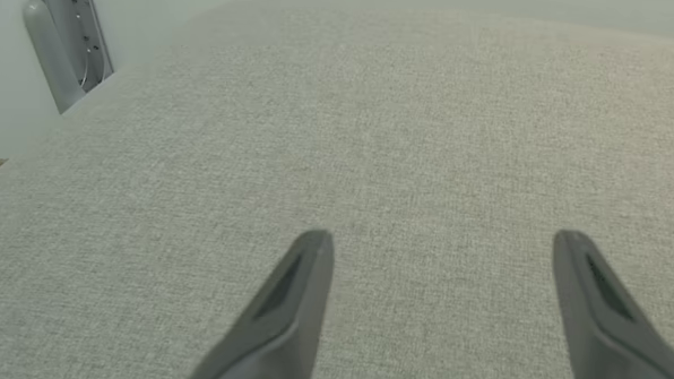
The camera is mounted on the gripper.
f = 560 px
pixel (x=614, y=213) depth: 0.258 meters.
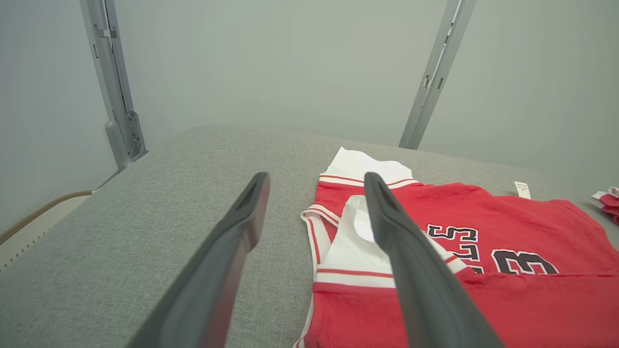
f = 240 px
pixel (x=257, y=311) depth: 0.202 meters.
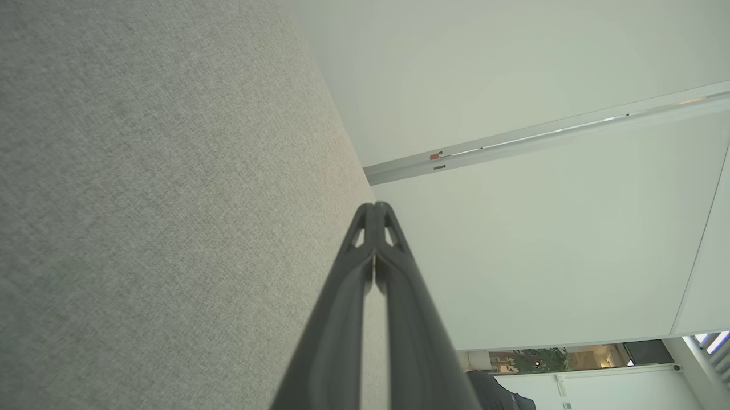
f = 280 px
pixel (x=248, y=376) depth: 0.196 meters.
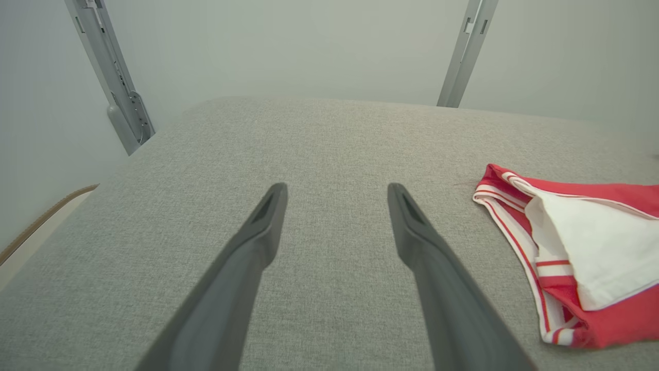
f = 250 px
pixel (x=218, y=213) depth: 0.243 meters.
